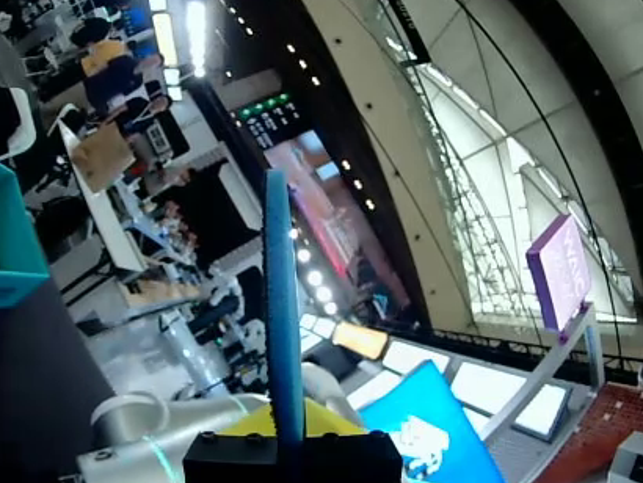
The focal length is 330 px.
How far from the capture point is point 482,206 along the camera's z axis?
5.800 metres

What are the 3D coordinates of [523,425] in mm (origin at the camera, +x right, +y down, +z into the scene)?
(1776, 1512, 2138)

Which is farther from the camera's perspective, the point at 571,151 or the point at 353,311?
the point at 353,311

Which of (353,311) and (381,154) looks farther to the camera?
(353,311)

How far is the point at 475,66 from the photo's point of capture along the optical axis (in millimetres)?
4983

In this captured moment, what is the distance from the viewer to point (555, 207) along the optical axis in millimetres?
4731

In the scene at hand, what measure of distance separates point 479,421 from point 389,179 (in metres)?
4.658

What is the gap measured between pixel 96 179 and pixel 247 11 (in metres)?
6.157

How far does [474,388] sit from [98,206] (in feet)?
12.714

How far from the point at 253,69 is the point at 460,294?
6.545m

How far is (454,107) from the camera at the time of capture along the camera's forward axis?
5777 millimetres

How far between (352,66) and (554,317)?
5886 millimetres

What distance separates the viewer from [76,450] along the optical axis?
44.9 centimetres

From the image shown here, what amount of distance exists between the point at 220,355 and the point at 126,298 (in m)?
2.799

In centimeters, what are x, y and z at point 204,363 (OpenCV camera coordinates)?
(-166.5, 172.5, 431.0)

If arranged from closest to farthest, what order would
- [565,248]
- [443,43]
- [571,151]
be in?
[565,248] → [571,151] → [443,43]

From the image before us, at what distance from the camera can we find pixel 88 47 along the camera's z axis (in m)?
3.217

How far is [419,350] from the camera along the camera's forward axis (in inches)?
179.95

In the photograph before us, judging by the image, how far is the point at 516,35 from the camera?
4.205m

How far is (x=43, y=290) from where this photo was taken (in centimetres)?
68.1

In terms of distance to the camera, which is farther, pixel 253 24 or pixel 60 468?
pixel 253 24

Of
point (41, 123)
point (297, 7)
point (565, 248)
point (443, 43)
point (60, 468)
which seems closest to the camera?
point (60, 468)

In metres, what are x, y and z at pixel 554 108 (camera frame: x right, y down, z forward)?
(4.060, -2.395, 4.393)
